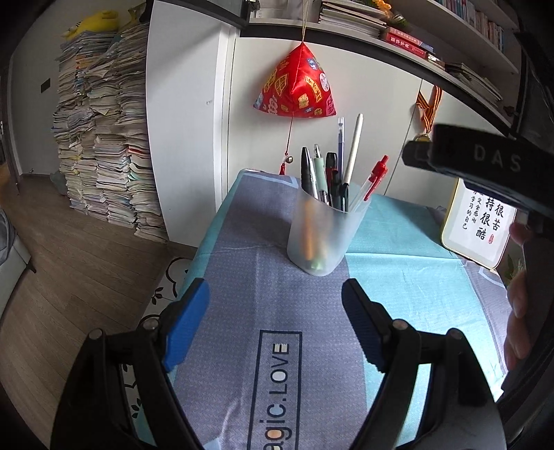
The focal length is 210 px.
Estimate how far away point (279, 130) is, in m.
0.558
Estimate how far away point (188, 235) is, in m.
0.792
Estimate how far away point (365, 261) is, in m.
0.268
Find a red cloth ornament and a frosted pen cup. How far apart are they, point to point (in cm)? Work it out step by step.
Red cloth ornament: pixel (297, 89), depth: about 34.1 cm
Frosted pen cup: pixel (322, 232), depth: about 20.3 cm
Difference across the image: about 26.3 cm
Depth difference = 34.1 - 20.3 = 13.8 cm
Distance = sqrt(difference across the image^2 + depth difference^2) = sqrt(26.3^2 + 13.8^2) = 29.7 cm
